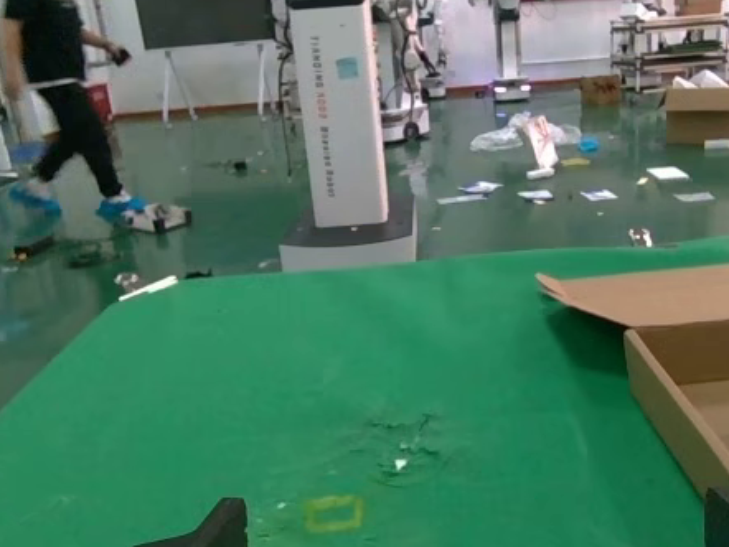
Question: Now find how far point (48, 498) is from the person at (58, 56). Round it.
Answer: About 353 cm.

Question: What depth does the camera see the person at (58, 56) at? Round it.
Answer: About 348 cm.

Question: Which one is farther, camera-wise: point (45, 285) or point (180, 111)?
Answer: Point (180, 111).

Question: Please tell me the depth of point (492, 313) as seen from the camera. Round it.
Answer: About 68 cm.

Question: Depth comparison between point (652, 391) and point (518, 267): which is farther?
Answer: Point (518, 267).

Question: If I drew a straight line from point (390, 315) to point (45, 285), how long would it be? Round it.
Answer: About 287 cm.

